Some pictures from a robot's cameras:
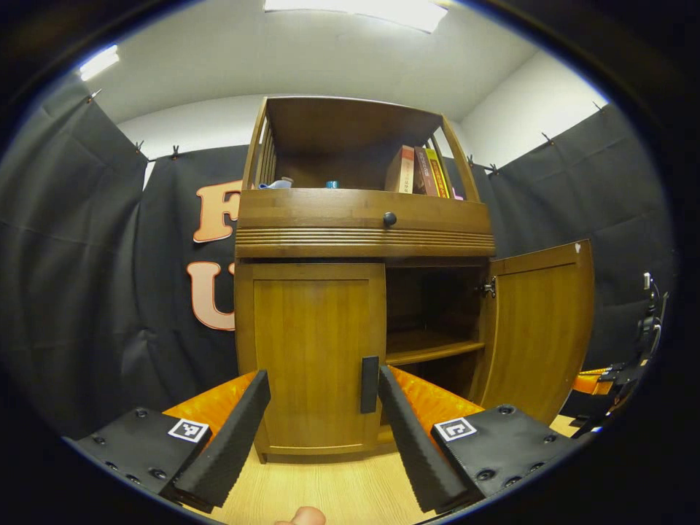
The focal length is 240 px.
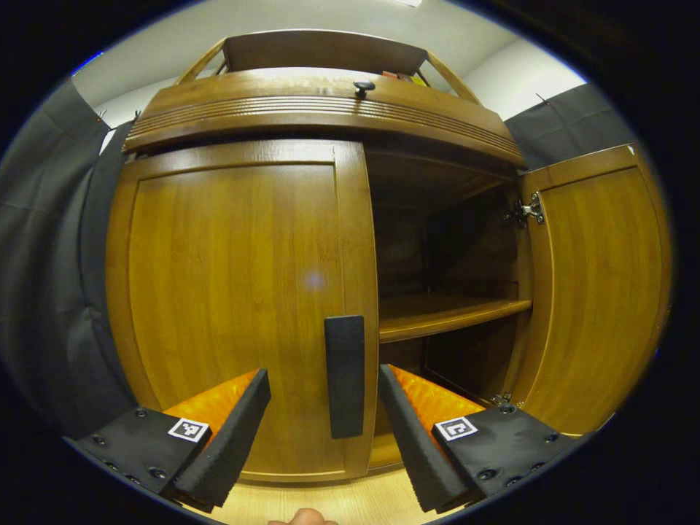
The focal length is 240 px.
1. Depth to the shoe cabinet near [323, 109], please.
Looks like 0.192 meters.
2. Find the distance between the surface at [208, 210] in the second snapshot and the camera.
I'd say 0.178 meters.
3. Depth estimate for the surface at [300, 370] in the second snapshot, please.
It's about 0.194 meters away.
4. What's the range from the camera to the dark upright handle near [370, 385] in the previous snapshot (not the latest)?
The dark upright handle near [370, 385] in the previous snapshot (not the latest) sits about 0.381 meters away.
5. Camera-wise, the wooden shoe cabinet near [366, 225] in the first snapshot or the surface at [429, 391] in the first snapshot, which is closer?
Closer: the surface at [429, 391] in the first snapshot
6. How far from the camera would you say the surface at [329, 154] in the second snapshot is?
Maybe 0.205 meters.
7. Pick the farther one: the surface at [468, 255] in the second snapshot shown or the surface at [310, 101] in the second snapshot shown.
The surface at [468, 255] in the second snapshot shown is farther.
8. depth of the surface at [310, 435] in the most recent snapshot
It's about 0.190 meters away.
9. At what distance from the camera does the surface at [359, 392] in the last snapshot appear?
It's 0.178 meters away.
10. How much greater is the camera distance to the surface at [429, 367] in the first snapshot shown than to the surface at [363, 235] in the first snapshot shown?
The surface at [429, 367] in the first snapshot shown is 0.305 meters farther back.
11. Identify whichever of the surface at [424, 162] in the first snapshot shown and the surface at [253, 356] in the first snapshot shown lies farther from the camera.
The surface at [424, 162] in the first snapshot shown, by depth.
